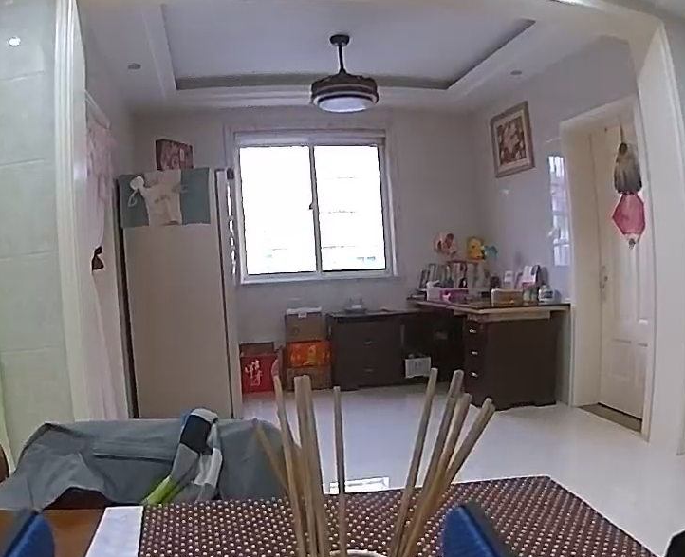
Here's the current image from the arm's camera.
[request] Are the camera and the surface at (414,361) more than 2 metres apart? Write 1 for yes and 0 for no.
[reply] 1
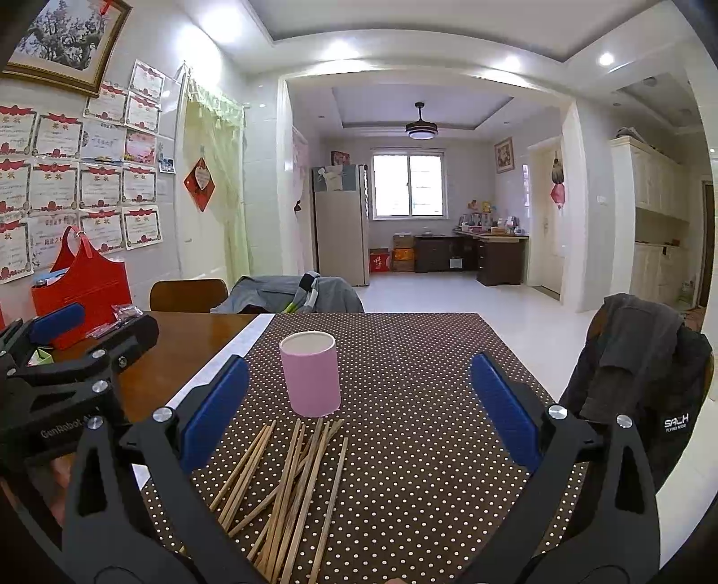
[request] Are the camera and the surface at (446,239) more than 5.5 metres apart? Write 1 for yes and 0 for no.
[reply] 0
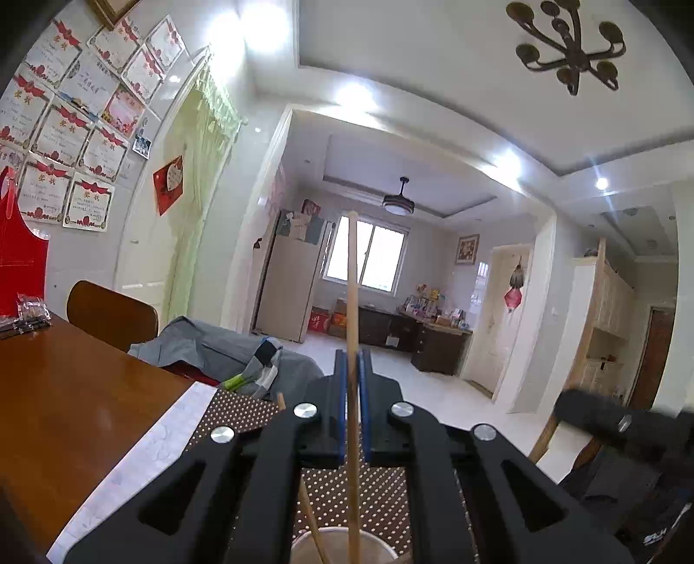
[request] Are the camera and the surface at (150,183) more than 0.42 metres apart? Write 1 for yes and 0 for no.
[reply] 1
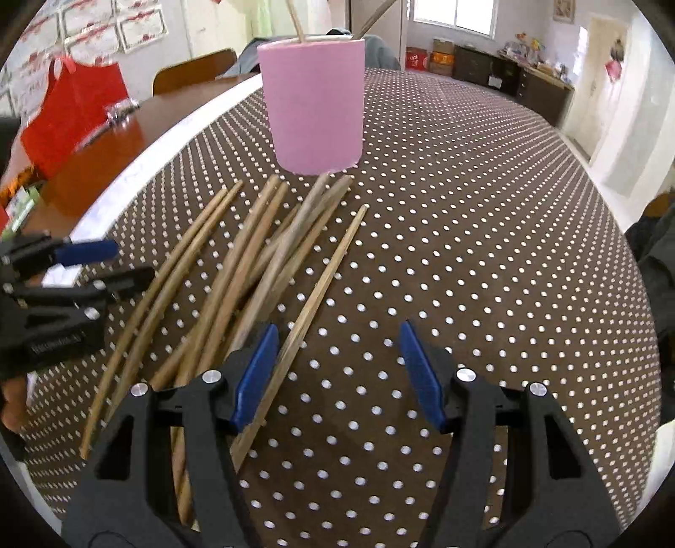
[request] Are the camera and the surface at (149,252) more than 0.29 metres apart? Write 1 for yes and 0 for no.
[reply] 0
